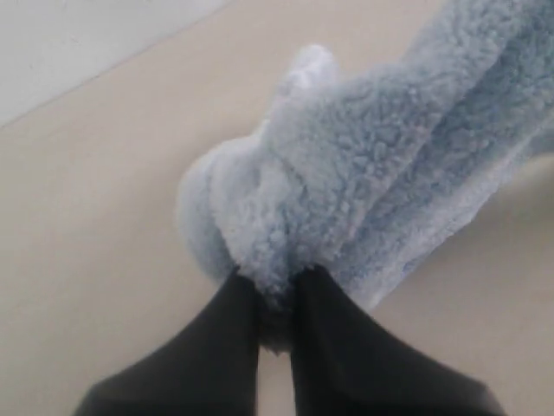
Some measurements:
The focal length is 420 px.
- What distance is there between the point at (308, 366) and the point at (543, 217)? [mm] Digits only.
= 283
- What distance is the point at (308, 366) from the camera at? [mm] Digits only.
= 76
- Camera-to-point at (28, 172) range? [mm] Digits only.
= 426
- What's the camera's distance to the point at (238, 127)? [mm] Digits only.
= 388
